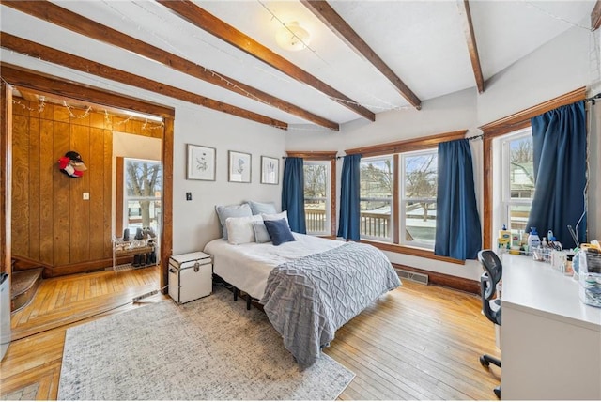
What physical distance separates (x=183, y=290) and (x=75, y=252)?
7.47 ft

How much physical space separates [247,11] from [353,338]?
111 inches

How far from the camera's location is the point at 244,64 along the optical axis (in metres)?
2.36

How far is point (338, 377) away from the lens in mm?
1621

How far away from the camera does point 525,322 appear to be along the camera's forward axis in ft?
3.47

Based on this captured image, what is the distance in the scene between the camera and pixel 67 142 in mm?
3424

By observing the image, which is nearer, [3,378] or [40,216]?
[3,378]

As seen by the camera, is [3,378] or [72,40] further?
[72,40]

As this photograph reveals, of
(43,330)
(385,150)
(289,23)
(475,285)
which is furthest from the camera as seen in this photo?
(385,150)

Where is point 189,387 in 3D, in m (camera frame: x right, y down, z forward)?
(-0.75, 1.25, 1.52)

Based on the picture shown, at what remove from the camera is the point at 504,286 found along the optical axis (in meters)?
1.31

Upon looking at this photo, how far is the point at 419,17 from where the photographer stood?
176cm

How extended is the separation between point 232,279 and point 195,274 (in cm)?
53

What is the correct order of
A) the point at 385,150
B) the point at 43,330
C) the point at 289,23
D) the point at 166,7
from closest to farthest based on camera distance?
1. the point at 166,7
2. the point at 289,23
3. the point at 43,330
4. the point at 385,150

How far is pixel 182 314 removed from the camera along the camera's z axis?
2.46 meters

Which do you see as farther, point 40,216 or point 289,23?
point 40,216

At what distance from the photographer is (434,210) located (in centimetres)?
340

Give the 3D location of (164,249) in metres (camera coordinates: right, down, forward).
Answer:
(-1.76, 0.63, 2.93)

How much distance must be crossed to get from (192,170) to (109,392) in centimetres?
238

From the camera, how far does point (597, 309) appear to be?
104cm

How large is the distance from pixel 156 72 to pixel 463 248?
14.0 ft

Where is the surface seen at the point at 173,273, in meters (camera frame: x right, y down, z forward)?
(-1.56, 0.89, 2.76)

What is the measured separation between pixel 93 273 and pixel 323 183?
4107mm
